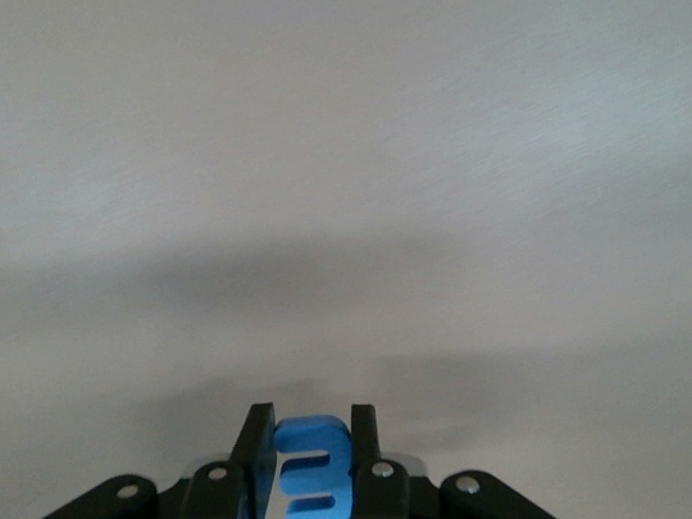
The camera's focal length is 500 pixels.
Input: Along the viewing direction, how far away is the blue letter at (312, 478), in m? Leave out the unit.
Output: 0.144
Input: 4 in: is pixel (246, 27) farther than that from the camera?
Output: Yep.
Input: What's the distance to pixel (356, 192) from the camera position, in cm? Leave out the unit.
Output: 19.9
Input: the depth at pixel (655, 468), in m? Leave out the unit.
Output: 0.203
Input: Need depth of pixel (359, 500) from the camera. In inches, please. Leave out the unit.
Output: 4.2
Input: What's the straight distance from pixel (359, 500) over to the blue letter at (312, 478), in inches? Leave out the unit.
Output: 1.7
